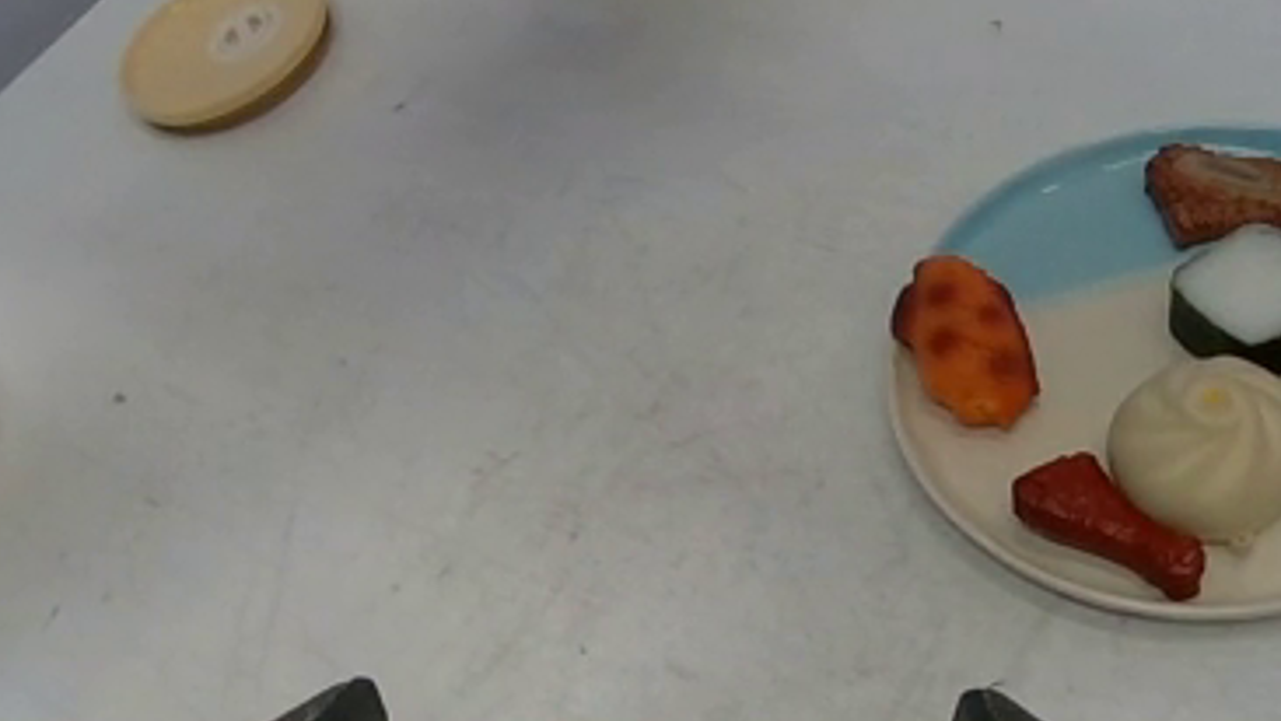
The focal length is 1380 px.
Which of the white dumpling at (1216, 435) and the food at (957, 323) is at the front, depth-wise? The white dumpling.
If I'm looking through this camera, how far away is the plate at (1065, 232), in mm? Approx. 503 mm.
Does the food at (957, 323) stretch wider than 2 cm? Yes.
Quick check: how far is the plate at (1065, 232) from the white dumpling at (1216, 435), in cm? Approx. 13.4 cm.
